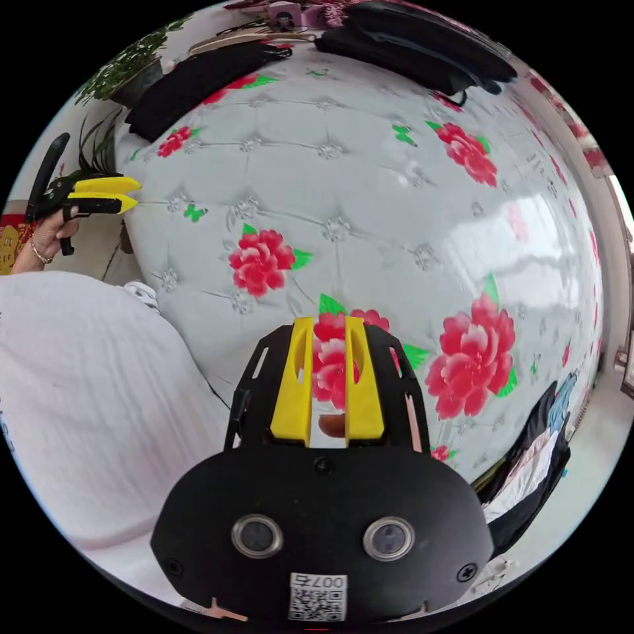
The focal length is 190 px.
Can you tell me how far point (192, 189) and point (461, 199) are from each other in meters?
0.40

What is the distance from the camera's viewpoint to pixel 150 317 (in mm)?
187

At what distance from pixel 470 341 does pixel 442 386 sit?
3.17 inches

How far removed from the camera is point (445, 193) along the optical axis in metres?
0.19

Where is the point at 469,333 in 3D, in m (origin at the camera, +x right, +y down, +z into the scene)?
(0.223, 0.013, 0.221)

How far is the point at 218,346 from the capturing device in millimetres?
220

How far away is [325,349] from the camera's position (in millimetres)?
224

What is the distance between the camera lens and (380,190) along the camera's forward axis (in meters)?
0.20

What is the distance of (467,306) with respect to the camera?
0.710 feet

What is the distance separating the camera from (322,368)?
0.744 ft

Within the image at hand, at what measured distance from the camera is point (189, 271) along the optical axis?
0.683 ft

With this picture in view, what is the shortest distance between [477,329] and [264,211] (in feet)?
1.12

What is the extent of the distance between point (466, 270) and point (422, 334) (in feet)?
0.38

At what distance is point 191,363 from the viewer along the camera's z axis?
212mm

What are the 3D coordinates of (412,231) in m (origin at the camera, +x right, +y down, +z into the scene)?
(0.120, -0.118, 0.204)

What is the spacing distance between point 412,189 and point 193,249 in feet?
1.01

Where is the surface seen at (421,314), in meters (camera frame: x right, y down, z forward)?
(0.131, -0.013, 0.218)

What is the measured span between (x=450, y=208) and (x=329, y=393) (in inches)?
12.26
